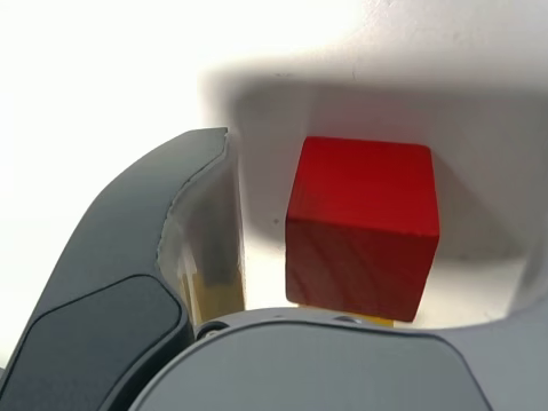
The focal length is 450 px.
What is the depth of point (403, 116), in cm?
13.6
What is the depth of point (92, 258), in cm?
7.9
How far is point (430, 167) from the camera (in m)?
0.128
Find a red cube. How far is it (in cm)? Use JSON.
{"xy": [387, 183], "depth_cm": 12.3}
